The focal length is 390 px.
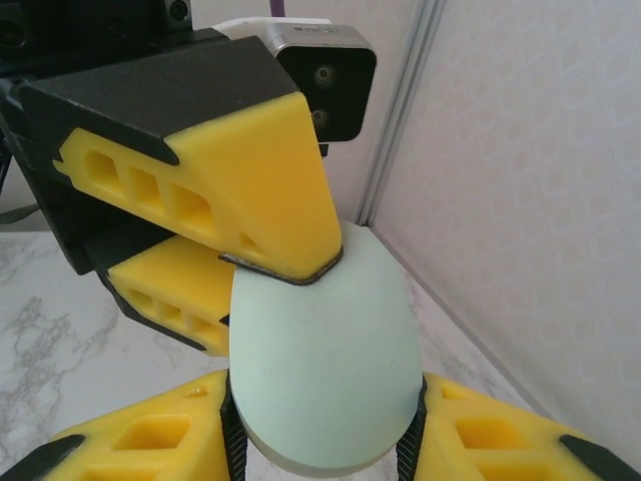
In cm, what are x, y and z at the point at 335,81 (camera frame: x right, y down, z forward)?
(0.5, -6.1, 15.1)

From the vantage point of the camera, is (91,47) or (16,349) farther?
(16,349)

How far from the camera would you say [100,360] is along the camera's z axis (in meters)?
0.442

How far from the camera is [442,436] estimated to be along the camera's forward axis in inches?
2.47

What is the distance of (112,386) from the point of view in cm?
41.8

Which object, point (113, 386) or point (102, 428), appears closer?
point (102, 428)

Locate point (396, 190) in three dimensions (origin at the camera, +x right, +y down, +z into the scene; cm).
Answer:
(15.8, -10.6, 83.8)

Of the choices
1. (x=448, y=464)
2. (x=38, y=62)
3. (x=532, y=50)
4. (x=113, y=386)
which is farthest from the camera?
(x=532, y=50)

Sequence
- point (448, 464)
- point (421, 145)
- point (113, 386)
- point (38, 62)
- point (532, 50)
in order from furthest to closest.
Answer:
point (421, 145) → point (532, 50) → point (113, 386) → point (38, 62) → point (448, 464)

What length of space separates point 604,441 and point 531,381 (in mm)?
106

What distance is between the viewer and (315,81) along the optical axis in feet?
0.490

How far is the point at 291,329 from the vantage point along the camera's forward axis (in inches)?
3.10

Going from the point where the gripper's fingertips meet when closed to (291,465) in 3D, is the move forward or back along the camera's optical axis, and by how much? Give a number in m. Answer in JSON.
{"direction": "back", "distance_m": 0.020}

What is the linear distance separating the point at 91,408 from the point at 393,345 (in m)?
0.425

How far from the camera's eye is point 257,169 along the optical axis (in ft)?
0.243

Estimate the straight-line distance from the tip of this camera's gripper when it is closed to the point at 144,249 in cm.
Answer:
7.1

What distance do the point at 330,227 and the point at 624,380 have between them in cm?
53.7

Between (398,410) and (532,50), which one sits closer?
(398,410)

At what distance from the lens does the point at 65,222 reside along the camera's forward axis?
119mm

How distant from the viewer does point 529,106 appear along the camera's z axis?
0.541 meters

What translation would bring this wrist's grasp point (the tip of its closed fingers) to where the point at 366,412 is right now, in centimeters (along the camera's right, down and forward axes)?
(0.7, -0.3, -1.8)

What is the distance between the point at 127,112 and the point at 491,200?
2.035 ft

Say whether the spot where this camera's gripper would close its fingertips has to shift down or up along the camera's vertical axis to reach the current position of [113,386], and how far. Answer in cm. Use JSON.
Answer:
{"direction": "down", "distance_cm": 12.2}

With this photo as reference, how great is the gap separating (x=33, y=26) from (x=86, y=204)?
4.9 cm

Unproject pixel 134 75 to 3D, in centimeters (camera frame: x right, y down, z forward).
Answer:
(-3.8, -3.3, 7.8)

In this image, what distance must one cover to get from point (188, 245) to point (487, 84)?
61.8 cm

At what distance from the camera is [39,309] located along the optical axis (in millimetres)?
483
